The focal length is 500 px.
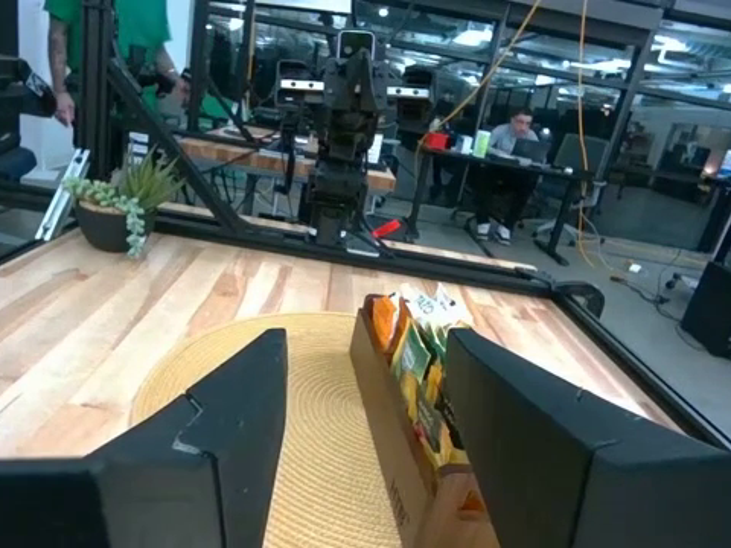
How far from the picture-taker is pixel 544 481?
0.07 metres

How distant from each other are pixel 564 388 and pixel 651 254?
5613mm

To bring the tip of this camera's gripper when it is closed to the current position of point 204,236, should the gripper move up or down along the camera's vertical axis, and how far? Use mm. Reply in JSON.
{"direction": "up", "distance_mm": 75}

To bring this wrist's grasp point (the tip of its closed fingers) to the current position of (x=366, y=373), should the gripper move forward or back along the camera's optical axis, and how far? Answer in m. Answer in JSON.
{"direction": "forward", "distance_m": 0.321}

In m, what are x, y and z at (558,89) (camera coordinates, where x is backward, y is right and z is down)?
(-4.696, 1.779, -1.717)

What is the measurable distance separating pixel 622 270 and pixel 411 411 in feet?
15.40

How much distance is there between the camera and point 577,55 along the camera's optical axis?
4616 mm

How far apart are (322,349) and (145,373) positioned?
170 millimetres

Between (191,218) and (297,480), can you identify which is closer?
(297,480)

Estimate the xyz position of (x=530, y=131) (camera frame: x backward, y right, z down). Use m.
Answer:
(-4.286, 1.392, -1.207)

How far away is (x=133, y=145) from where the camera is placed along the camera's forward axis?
2.369 feet

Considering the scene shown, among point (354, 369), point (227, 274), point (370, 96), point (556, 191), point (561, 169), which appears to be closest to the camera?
point (354, 369)

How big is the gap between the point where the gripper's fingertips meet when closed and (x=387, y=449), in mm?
259

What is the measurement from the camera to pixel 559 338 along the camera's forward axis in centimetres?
65.1

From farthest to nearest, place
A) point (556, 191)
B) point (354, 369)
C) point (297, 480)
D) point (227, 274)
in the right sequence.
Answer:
point (556, 191)
point (227, 274)
point (354, 369)
point (297, 480)

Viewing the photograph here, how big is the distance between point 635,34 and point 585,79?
1.781 ft

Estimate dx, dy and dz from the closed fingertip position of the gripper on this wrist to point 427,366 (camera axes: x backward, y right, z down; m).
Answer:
(-0.235, 0.039, 0.045)

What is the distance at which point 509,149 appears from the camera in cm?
426.5

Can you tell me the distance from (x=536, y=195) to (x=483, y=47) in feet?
4.78

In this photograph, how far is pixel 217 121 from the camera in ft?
6.61

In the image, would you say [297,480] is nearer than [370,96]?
Yes

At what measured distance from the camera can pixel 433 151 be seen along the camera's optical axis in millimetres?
4016

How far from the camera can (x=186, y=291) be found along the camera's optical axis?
0.56m

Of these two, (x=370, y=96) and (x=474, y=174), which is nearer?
(x=370, y=96)

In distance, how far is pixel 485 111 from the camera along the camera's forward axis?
472.1cm

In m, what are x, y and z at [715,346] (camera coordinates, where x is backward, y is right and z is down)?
(-3.092, 2.081, 0.432)

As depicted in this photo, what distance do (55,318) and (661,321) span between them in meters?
3.78
